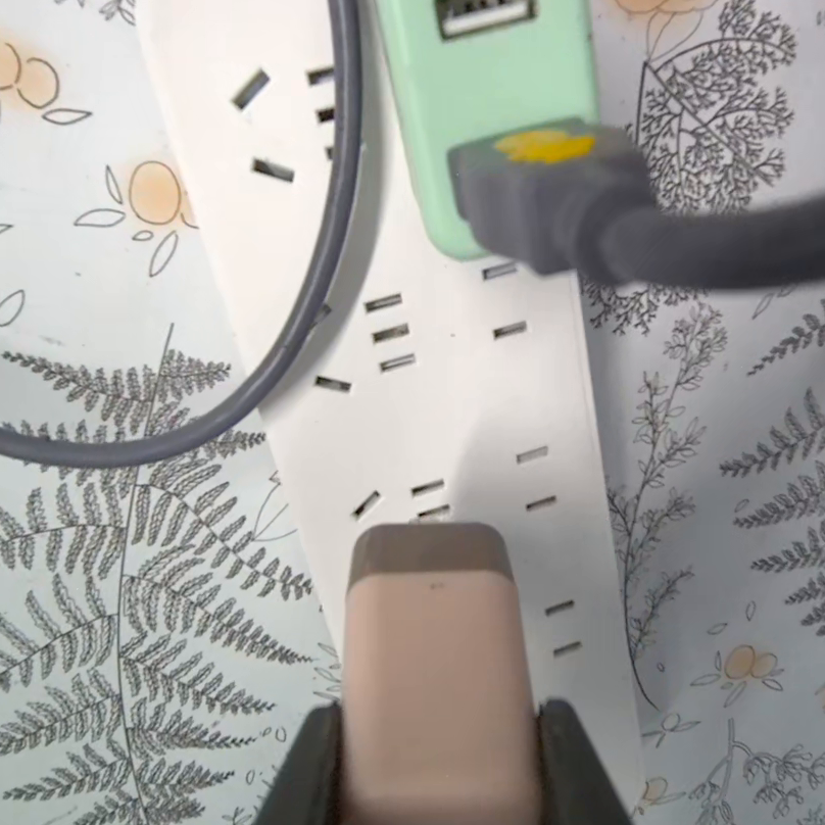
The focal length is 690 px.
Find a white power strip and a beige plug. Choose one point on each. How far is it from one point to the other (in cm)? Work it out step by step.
White power strip: pixel (432, 410), depth ≈ 15.5 cm
Beige plug: pixel (438, 713), depth ≈ 8.1 cm
Gap across the image ≈ 2.7 cm
Depth gap = 15.5 − 8.1 = 7.4 cm
Straight-line distance = √(gap across the image² + depth gap²) = √(2.7² + 7.4²) = 7.9 cm
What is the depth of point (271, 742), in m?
0.210
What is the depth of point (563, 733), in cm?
7.9
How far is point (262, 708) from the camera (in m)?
0.205
